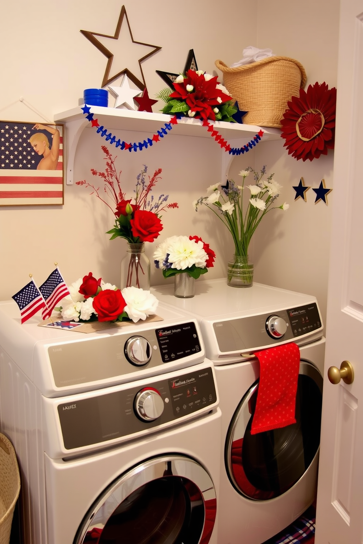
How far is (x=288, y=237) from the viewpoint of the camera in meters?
2.25

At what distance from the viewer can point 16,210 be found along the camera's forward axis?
1.74m

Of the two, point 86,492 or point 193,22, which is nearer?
point 86,492

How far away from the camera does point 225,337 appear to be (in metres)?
1.59

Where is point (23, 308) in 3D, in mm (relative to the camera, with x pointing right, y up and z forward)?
(-467, -107, 1395)

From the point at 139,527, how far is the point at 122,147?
1.32m

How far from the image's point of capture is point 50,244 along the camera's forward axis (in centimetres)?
184

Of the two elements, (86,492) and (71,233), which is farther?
(71,233)

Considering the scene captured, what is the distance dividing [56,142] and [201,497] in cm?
134

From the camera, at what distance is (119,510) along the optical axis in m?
1.36

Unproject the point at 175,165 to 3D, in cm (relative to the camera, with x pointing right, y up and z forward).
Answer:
(-3, 48, 214)

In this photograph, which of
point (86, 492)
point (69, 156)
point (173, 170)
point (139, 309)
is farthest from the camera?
point (173, 170)

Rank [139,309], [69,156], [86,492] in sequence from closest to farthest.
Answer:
1. [86,492]
2. [139,309]
3. [69,156]

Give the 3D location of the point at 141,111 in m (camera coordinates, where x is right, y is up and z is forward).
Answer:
(-0.14, 0.57, 1.68)

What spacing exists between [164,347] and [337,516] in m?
0.73

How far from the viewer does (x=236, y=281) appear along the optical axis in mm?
2113

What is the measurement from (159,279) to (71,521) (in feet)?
3.76

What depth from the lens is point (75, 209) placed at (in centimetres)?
189

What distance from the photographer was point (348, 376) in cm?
130

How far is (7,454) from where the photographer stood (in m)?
1.51

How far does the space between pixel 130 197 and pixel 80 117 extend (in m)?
0.43

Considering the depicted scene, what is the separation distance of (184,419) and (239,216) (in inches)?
43.5

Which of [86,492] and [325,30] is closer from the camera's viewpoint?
[86,492]
